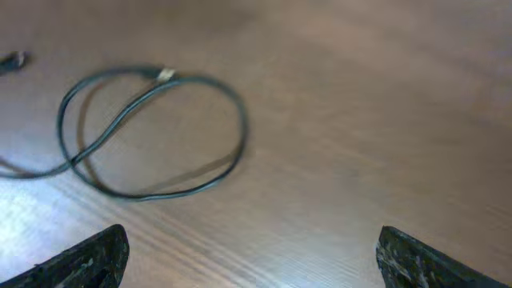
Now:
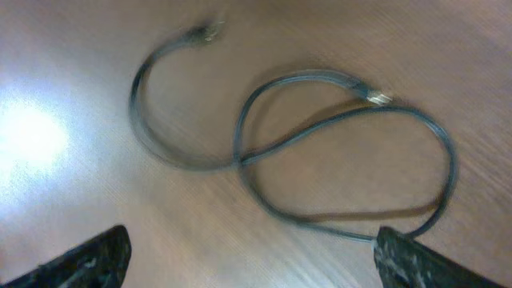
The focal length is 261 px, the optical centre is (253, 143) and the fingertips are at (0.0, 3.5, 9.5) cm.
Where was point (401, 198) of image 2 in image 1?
[211, 152]
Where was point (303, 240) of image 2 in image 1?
[145, 211]
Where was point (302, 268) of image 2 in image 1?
[150, 235]
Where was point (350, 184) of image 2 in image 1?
[170, 154]
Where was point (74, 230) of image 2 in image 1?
out of view
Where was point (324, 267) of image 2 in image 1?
[168, 229]
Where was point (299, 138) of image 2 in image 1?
[118, 126]
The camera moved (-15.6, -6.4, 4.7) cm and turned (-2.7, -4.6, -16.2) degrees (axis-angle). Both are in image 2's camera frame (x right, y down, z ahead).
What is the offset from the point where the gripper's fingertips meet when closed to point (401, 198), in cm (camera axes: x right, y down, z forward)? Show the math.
Same point in image 1: (211, 152)
Lens distortion: small
Without the rotation = (211, 152) rotated by (2.7, 4.6, 16.2) degrees = (233, 131)
Disparity in x = 233 - 401 = -168 px
Pixels from centre = 233 - 253 = -20 px
Depth = (focal length * move right - pixels from centre * move ahead) / disparity = (261 * (-15.6) - (-20) * 4.7) / (-168) = (-4071.6 - (-94)) / (-168) = -3977.6 / (-168) = 23.7 cm
Right of the camera ≈ 13.6 cm
Down from the camera ≈ 5.1 cm
From the fingertips = (right, down, depth) - fingertips = (13.6, 5.1, 23.7) - (0.0, 3.5, 9.5) = (13.6, 1.6, 14.2) cm
Between the fingers? no
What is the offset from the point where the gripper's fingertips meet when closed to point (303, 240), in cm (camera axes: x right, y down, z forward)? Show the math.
Same point in image 1: (145, 211)
Lens distortion: small
Without the rotation = (145, 211) rotated by (2.7, 4.6, 16.2) degrees = (157, 168)
Disparity in x = 157 - 303 = -146 px
Pixels from centre = 157 - 253 = -96 px
Depth = (focal length * move right - pixels from centre * move ahead) / disparity = (261 * (-15.6) - (-96) * 4.7) / (-146) = (-4071.6 - (-451.2)) / (-146) = -3620.4 / (-146) = 24.8 cm
Right of the camera = (x - centre x) * depth / focal length = (303 - 253) * 24.8 / 261 = 4.8 cm
Down from the camera = (y - centre y) * depth / focal length = (240 - 143) * 24.8 / 261 = 9.2 cm
From the fingertips = (right, down, depth) - fingertips = (4.8, 9.2, 24.8) - (0.0, 3.5, 9.5) = (4.8, 5.7, 15.3) cm
Between the fingers? no
